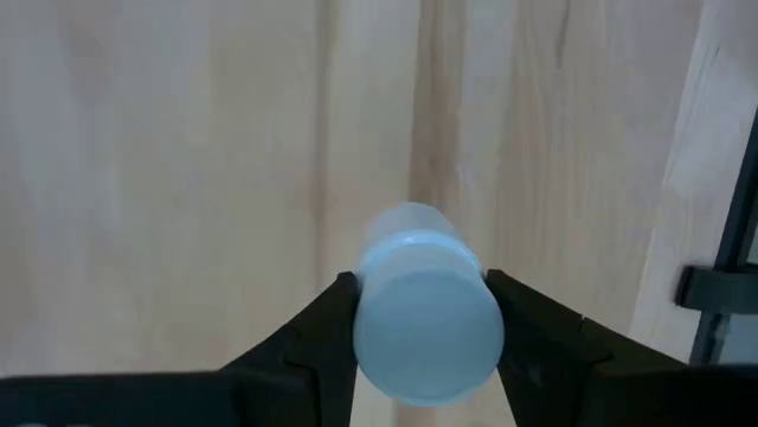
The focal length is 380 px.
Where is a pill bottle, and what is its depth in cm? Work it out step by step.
Position in the image: (425, 311)
Opposite edges: (358, 304), (498, 304)
Span in the image = 498 − 358 = 140 px
Actual span ≈ 3.0 cm
Depth = focal length × actual span / span in the image = 380 × 3.0 / 140 = 8.1 cm
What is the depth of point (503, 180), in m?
0.196
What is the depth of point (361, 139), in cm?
18.5
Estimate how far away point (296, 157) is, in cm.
18.4
